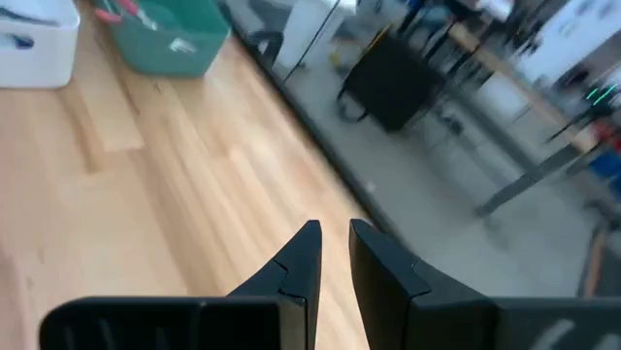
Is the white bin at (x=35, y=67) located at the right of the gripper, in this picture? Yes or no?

No

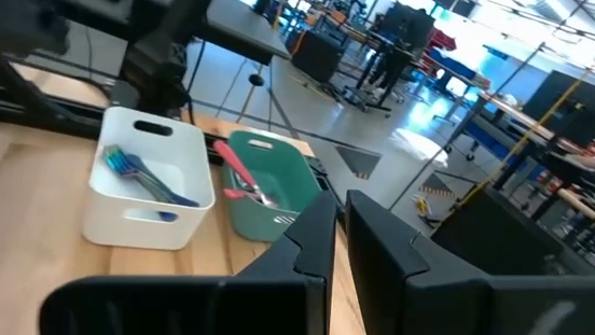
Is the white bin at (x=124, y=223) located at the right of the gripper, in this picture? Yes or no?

No

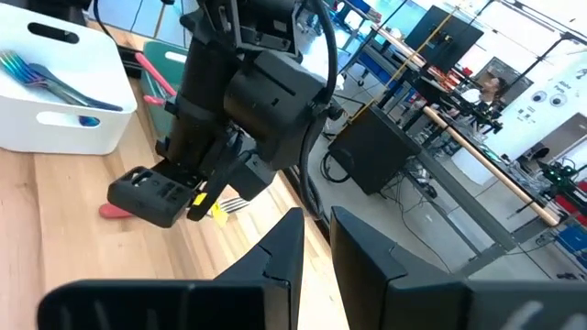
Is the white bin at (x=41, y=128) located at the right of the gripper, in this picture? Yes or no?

No

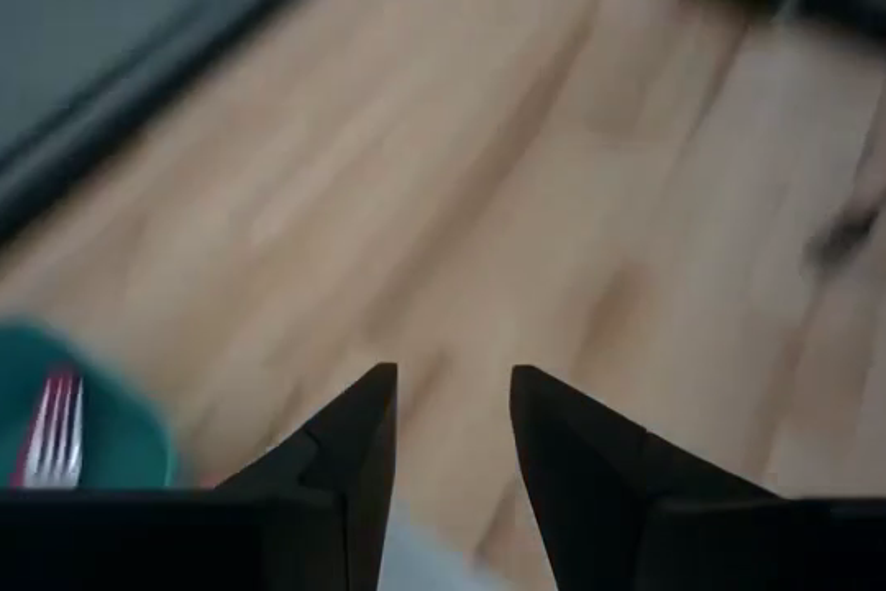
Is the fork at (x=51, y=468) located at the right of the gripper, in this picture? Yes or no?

No

